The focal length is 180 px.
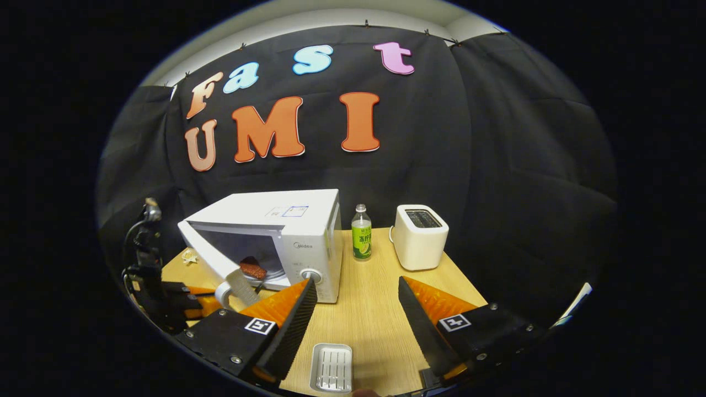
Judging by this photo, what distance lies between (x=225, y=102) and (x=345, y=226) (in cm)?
90.9

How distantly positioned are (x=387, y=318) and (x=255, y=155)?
80.7cm

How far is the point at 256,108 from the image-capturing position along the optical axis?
574 mm

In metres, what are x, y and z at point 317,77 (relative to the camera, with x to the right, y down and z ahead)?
(-0.152, -0.598, 0.549)

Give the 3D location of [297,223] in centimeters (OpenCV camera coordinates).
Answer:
(-10.4, 4.4, 31.2)

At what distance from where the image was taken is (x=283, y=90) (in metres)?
0.559

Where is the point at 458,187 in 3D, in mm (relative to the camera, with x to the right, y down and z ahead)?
(497, -80, 724)

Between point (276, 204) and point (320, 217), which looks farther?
point (276, 204)

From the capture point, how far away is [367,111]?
0.614 meters

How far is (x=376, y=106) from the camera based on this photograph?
0.606 m

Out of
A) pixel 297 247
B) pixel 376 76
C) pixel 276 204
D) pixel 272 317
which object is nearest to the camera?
pixel 272 317

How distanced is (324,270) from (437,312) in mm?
271

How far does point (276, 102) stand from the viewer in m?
0.576

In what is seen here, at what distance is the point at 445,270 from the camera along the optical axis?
0.446 m

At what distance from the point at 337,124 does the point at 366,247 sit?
53.1 centimetres

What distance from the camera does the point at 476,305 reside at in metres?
0.281

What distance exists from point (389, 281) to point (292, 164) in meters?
0.603

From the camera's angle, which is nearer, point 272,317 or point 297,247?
point 272,317

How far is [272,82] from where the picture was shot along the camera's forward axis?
538 millimetres

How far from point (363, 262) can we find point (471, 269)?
604 mm

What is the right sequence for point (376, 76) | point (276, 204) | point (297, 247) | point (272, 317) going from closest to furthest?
point (272, 317) < point (297, 247) < point (276, 204) < point (376, 76)

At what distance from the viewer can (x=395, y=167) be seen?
697mm

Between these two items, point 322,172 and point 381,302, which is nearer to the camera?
point 381,302
